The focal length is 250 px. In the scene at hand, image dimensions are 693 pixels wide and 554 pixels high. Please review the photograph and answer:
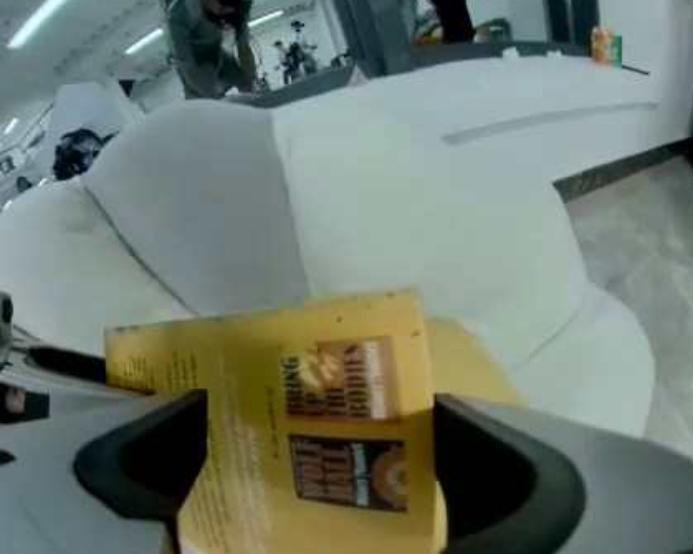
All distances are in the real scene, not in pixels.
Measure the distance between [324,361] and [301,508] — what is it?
0.070 metres

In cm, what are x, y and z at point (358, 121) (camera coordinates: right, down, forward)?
(1.7, -18.2, 26.8)

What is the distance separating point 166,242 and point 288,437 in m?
0.254

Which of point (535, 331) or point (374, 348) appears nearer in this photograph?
point (374, 348)

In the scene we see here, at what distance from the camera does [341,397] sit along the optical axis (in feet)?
0.280

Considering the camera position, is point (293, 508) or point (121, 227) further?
point (121, 227)

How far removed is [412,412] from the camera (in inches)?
3.12

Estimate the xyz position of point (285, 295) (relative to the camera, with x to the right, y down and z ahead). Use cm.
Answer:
(-7.5, 2.3, 30.1)

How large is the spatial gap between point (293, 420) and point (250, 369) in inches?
1.06

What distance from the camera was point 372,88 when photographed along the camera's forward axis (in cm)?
48.6

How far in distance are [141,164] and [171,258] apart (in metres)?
0.118

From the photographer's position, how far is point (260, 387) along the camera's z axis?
0.092 metres

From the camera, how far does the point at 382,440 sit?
80 millimetres

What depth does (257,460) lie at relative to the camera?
91mm

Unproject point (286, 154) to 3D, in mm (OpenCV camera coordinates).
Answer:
(-67, -143, 267)

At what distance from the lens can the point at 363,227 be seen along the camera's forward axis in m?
0.268

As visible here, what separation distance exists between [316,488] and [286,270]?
23.8 cm

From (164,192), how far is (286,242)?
15.3cm

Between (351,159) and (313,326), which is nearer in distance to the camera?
(313,326)

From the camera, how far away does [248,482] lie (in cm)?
9.1

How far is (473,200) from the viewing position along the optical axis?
25.0cm
